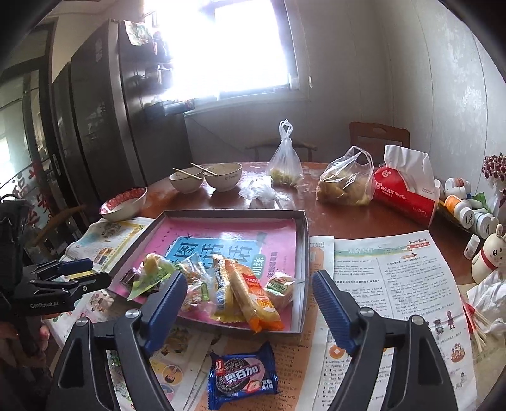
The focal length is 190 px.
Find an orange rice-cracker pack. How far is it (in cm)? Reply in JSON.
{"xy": [261, 314], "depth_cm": 17.1}
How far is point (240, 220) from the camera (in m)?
0.379
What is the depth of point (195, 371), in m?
0.166
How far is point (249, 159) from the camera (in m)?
1.370
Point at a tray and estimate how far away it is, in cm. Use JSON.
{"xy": [143, 246], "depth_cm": 34.2}
